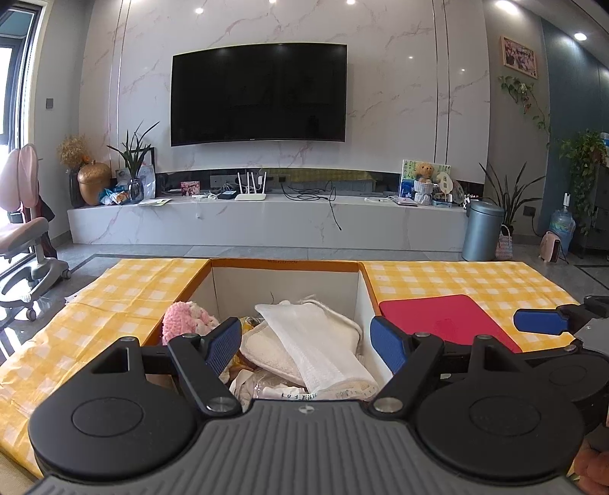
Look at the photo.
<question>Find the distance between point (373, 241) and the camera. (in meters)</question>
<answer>1.724 meters</answer>
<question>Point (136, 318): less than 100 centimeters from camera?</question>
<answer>Yes</answer>
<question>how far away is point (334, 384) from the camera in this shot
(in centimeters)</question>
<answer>19.6 centimeters</answer>
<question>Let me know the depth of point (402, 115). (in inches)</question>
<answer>64.4 inches</answer>
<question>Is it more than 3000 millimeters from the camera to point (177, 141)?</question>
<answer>No</answer>
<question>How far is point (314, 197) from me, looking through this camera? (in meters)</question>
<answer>1.736 meters</answer>
